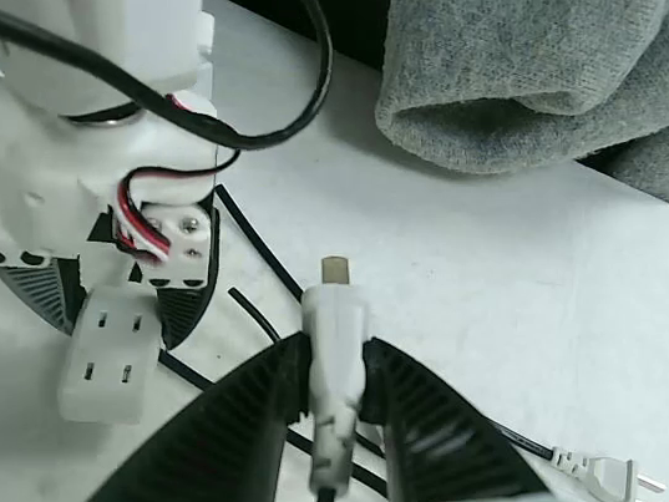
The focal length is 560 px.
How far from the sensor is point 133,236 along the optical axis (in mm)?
162

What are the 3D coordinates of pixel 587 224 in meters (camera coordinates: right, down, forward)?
(0.179, -0.018, 0.398)

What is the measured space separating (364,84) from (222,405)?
387 millimetres

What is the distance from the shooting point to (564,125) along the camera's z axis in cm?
32.4

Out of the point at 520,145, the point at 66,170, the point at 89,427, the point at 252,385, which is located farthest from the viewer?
the point at 520,145

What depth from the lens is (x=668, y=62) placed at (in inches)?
11.70

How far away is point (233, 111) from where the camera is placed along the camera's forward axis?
38.9cm

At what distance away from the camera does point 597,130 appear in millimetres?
319

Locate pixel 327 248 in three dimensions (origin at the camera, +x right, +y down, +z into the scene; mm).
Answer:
(-4, -1, 324)

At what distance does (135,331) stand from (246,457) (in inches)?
5.43

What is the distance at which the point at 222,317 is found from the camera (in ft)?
0.903

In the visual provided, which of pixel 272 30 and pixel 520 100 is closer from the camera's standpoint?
pixel 520 100

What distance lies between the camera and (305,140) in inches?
15.27

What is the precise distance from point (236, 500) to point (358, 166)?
31.5 centimetres

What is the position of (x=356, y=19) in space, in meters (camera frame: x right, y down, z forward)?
(0.018, -0.182, 0.451)

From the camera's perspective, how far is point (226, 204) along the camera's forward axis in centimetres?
32.2

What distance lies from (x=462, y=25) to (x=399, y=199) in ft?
0.377

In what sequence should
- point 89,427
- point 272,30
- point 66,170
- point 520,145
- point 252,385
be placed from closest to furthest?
point 252,385 < point 66,170 < point 89,427 < point 520,145 < point 272,30

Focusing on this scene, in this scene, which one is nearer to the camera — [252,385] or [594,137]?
[252,385]

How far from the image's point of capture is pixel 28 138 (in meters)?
0.138

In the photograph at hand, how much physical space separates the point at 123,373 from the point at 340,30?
354 mm

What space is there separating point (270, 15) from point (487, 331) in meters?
0.338

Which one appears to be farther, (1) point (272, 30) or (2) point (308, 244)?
(1) point (272, 30)
